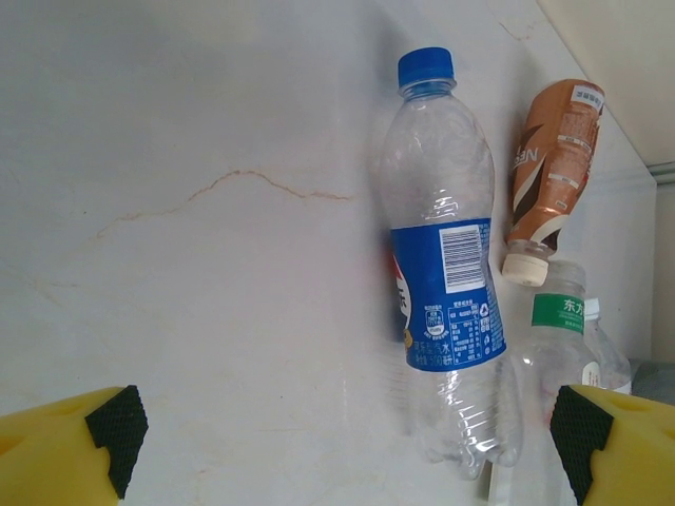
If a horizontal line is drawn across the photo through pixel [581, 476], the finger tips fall above it.
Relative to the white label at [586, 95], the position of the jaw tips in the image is lower.
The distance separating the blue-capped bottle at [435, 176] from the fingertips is 5.7 in.
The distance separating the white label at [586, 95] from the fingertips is 13.1 in.
